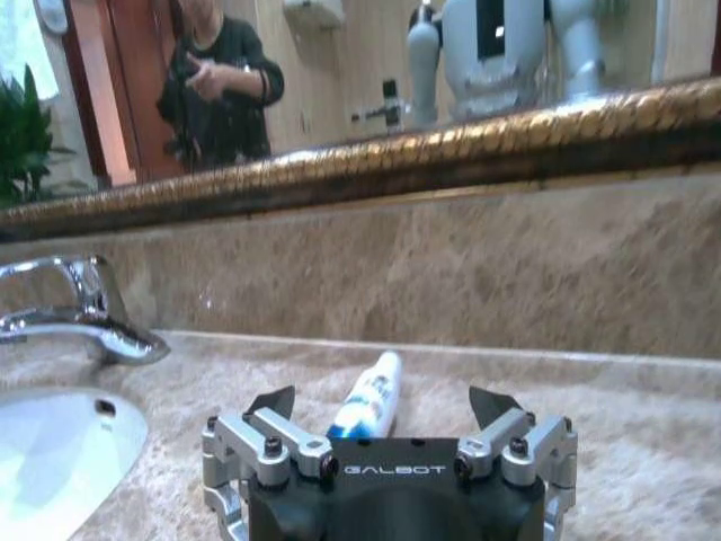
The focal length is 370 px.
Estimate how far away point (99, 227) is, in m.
0.60
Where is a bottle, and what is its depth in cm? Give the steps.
Location: (370, 397)
Endpoints: (351, 389), (396, 413)
Size in pixels = sqrt((396 - 351)**2 + (413 - 389)**2) = 51 px
Actual size ~ 3.8 cm
Depth = focal length * actual size / size in pixels = 370 * 3.8 / 51 = 27.6 cm
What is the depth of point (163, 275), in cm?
56.3
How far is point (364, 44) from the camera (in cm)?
263.8
